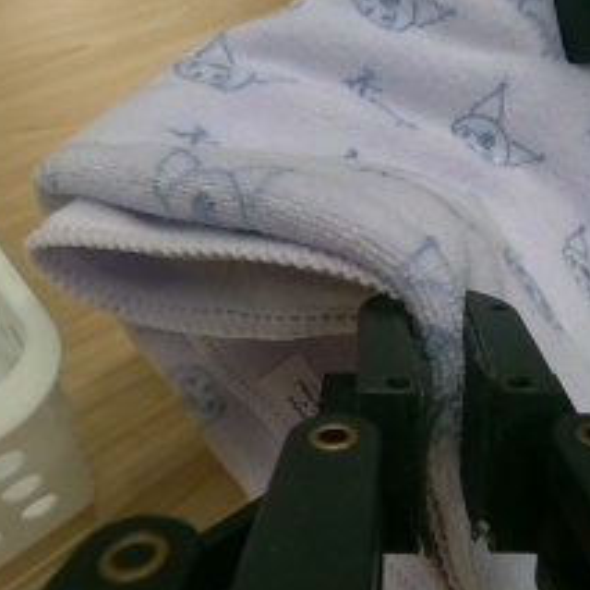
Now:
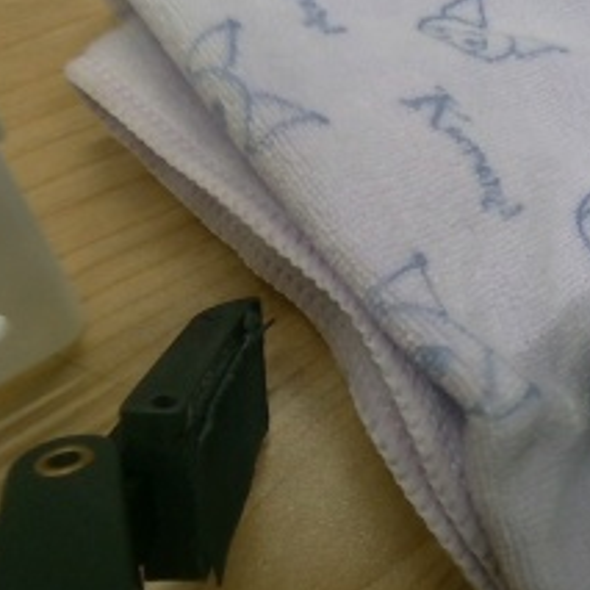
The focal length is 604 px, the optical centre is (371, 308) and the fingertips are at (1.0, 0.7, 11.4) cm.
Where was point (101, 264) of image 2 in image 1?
[102, 451]
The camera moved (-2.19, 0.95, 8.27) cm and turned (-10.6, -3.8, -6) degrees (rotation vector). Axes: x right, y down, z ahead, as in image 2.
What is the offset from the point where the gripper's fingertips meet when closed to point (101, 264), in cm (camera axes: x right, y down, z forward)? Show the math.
In image 1: (102, 451)
Lens distortion: small
With the camera's turn undone = (102, 451) rotated by (10.6, 3.8, 6) degrees = (147, 309)
Disparity in x = 147 - 101 = 46 px
Pixels from centre = 147 - 371 = -224 px
Depth = (focal length * move right - pixels from centre * move ahead) / disparity = (604 * (-2.19) - (-224) * 8.27) / 46 = (-1322.76 - (-1852.48)) / 46 = 529.72 / 46 = 11.5 cm
Right of the camera = (x - centre x) * depth / focal length = (101 - 371) * 11.5 / 604 = -5.1 cm
Down from the camera = (y - centre y) * depth / focal length = (264 - 308) * 11.5 / 604 = -0.8 cm
Offset = (right, down, depth) - fingertips = (-5.1, -0.8, 11.5) - (1.0, 0.7, 11.4) = (-6.1, -1.5, 0.1) cm
Is that point where the fingertips would close? no
